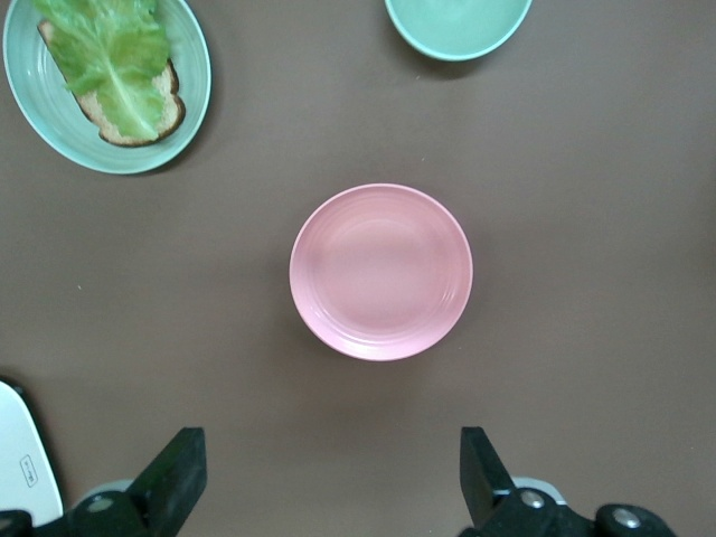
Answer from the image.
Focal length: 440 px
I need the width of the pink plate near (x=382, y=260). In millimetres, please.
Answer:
197 millimetres
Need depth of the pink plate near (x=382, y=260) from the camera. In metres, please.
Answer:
0.49 metres
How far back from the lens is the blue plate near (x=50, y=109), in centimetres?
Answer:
44 centimetres
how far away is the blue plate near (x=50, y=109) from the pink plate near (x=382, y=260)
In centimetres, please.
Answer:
38 centimetres
